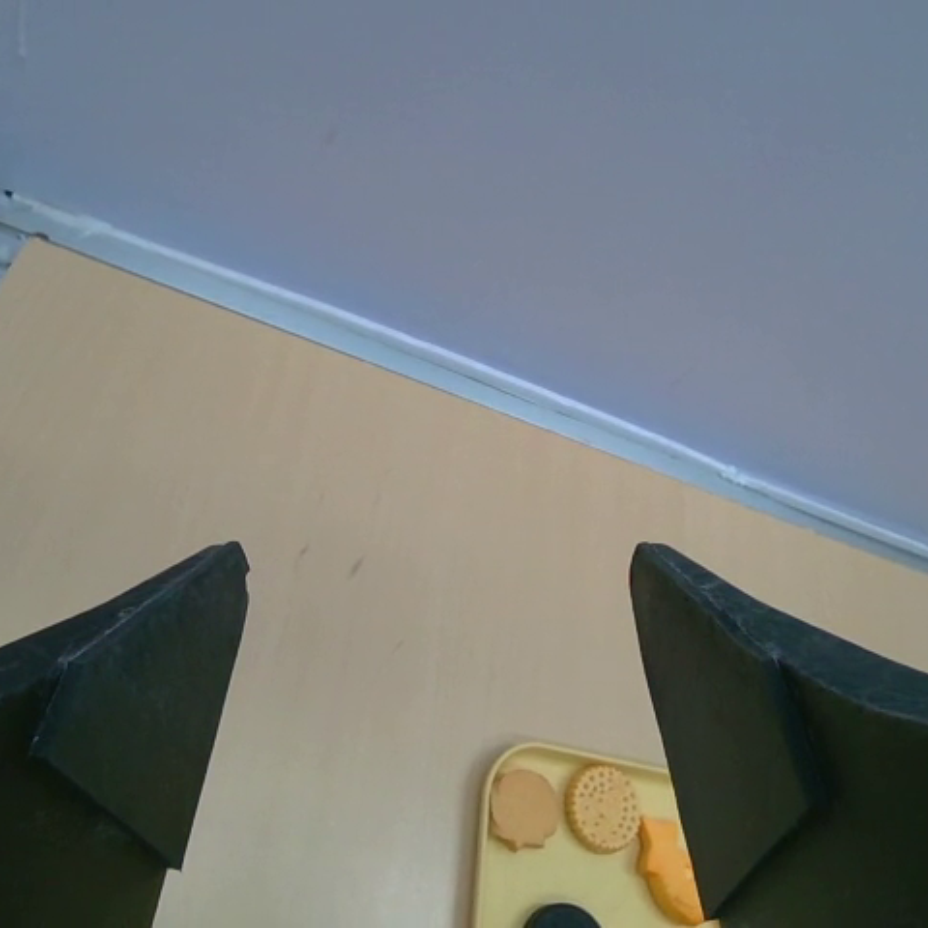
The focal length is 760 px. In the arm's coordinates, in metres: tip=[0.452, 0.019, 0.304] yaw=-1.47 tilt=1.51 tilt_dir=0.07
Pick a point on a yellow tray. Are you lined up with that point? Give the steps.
Yellow tray: at (559, 870)
Going straight down, the gripper lands at: (212, 819)
Offset right in the picture ~ 0.193 m
Offset up in the picture ~ -0.013 m
Picture right, in the arm's axes = (cos(yaw), sin(yaw)) = (cos(-1.47), sin(-1.47)) = (0.101, -0.995)
Picture up, in the arm's axes = (-sin(yaw), cos(yaw)) = (0.995, 0.101)
Move = offset right * picture right + offset up * picture up = 0.193 * (0.101, -0.995) + (-0.013) * (0.995, 0.101) = (0.007, -0.193) m
Goal = tip + move = (0.452, 0.019) + (0.007, -0.193) = (0.459, -0.174) m
Length of the move = sqrt(0.007**2 + (-0.193)**2) = 0.193 m
Lined up (within 0.02 m)? 0.193 >= 0.02, so no
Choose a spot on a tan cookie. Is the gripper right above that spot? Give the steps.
Tan cookie: at (602, 801)
Going straight down, the gripper lands at: (212, 819)
Offset right in the picture ~ 0.217 m
Offset up in the picture ~ 0.023 m
Picture right, in the arm's axes = (cos(yaw), sin(yaw)) = (cos(-1.47), sin(-1.47)) = (0.101, -0.995)
Picture up, in the arm's axes = (-sin(yaw), cos(yaw)) = (0.995, 0.101)
Move = offset right * picture right + offset up * picture up = 0.217 * (0.101, -0.995) + 0.023 * (0.995, 0.101) = (0.045, -0.214) m
Goal = tip + move = (0.452, 0.019) + (0.045, -0.214) = (0.497, -0.195) m
Length of the move = sqrt(0.045**2 + (-0.214)**2) = 0.219 m
Lined up (within 0.02 m)? 0.219 >= 0.02, so no
